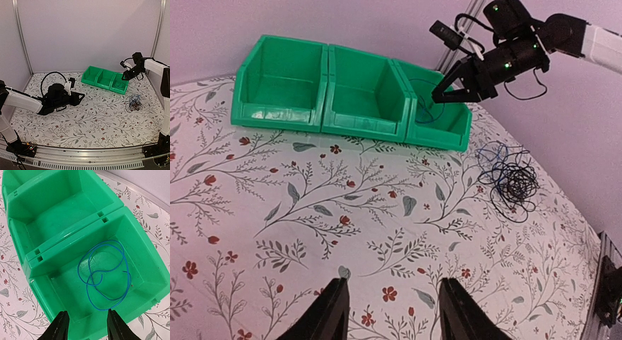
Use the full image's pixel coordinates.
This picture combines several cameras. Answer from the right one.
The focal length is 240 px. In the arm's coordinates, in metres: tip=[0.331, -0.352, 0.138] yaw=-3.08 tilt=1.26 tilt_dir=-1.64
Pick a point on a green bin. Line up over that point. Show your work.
Green bin: at (284, 43)
Spot straight below the gripper: (337, 323)
Gap right in the picture ≈ -0.175 m
Gap up in the picture ≈ 0.358 m
Picture right, in the arm's axes = (cos(yaw), sin(yaw)) = (cos(-3.08), sin(-3.08)) = (-0.998, -0.062)
Picture up, in the arm's axes = (-sin(yaw), cos(yaw)) = (0.062, -0.998)
Move = gap right × picture right + gap up × picture up = -0.175 × (-0.998, -0.062) + 0.358 × (0.062, -0.998) = (0.197, -0.346) m
Target = tip + move = (0.331, -0.352) + (0.197, -0.346) = (0.528, -0.698) m
Distance to move = √(0.197² + (-0.346)²) = 0.398 m
Already lined up (within 0.02 m)? 0.398 ≥ 0.02, so no
